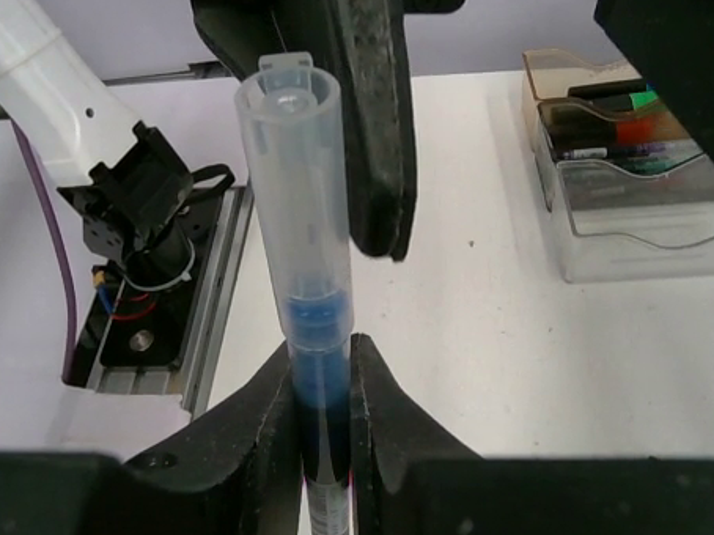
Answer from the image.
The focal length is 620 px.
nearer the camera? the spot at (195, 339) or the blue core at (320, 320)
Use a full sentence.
Looking at the spot at (195, 339) and the blue core at (320, 320), what sits nearer the lens is the blue core at (320, 320).

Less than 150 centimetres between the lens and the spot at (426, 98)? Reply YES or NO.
YES

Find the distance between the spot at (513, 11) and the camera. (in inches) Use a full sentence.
From where the picture was taken, the spot at (513, 11) is about 26.8 inches away.

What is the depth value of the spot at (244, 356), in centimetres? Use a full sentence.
Relative to the camera, the spot at (244, 356) sits at a depth of 50.1 centimetres.

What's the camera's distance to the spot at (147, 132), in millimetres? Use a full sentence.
Looking through the camera, the spot at (147, 132) is about 453 millimetres away.

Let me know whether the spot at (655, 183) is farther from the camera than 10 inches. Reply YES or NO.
YES

